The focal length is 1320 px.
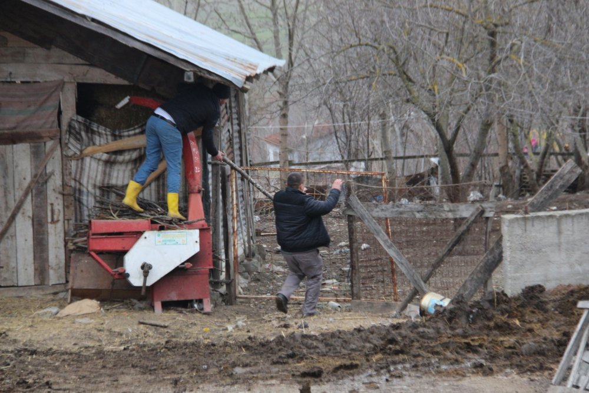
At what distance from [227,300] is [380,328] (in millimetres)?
5205

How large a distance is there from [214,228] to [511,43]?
9429 mm

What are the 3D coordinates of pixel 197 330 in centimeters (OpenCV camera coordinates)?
(-111, 153, 1516)

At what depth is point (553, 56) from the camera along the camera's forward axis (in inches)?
980

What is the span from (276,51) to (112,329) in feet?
122

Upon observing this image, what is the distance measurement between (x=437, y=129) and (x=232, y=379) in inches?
768

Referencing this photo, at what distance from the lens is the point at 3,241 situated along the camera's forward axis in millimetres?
17047

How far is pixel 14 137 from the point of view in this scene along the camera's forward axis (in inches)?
667

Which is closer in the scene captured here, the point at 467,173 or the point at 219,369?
the point at 219,369

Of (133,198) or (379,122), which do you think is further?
(379,122)

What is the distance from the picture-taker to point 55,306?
54.1 feet

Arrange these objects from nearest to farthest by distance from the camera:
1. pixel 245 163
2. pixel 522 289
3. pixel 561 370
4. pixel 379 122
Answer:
pixel 561 370, pixel 522 289, pixel 245 163, pixel 379 122

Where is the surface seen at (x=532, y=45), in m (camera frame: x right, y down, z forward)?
(4.58, -2.92, 25.48)

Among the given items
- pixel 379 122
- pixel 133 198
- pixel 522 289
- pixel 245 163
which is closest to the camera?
pixel 522 289

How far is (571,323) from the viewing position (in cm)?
1234

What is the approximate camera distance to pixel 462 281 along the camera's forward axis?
16.5 m

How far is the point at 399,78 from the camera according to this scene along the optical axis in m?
30.4

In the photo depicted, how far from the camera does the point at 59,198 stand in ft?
56.8

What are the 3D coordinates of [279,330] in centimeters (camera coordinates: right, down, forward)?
(-18, 156, 1542)

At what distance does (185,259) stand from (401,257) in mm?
2691

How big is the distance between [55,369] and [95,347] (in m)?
2.02

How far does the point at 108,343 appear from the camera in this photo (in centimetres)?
1384
